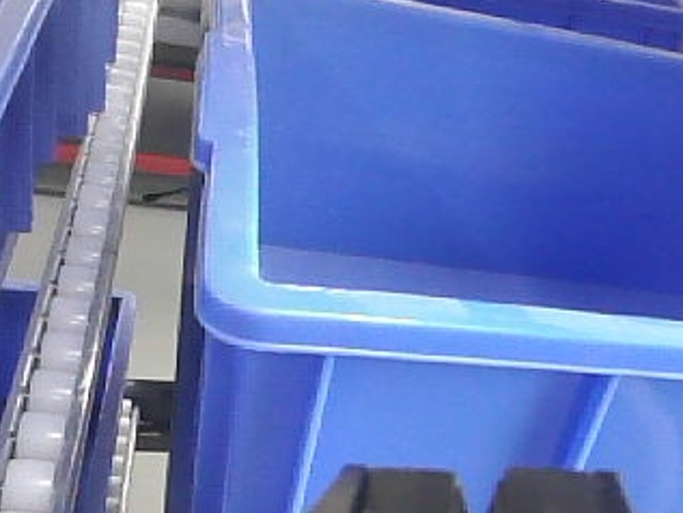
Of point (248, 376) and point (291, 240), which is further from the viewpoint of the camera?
point (291, 240)

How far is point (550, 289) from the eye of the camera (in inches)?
27.70

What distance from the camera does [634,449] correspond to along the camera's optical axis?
38.4cm

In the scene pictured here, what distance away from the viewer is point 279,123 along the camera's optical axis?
64.3 centimetres

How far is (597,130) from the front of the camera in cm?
67.3

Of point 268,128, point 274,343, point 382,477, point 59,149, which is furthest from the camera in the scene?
point 59,149

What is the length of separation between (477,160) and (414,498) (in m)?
0.576

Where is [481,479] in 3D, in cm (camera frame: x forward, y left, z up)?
(38.4, -5.1, -8.1)

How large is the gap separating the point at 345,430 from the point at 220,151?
112 mm

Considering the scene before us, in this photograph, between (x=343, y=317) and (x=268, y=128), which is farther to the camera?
(x=268, y=128)

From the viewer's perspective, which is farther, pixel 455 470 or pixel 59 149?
pixel 59 149

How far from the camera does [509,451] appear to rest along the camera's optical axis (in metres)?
0.378

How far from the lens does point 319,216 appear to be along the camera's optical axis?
67.5cm

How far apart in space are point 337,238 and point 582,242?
0.166m

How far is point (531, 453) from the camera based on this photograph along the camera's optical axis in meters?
0.380

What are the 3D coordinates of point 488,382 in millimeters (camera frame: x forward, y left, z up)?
(355, -49, -42)

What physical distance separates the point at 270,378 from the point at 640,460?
0.146 metres

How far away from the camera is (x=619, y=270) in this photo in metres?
0.722

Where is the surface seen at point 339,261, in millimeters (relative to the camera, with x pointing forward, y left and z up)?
(679, 1, -3)

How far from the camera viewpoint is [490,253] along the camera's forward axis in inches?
27.67

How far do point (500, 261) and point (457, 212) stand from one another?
0.049 m

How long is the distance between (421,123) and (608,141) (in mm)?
124

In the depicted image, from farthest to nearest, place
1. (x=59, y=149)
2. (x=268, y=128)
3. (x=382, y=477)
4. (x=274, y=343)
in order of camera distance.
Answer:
(x=59, y=149) > (x=268, y=128) > (x=274, y=343) > (x=382, y=477)
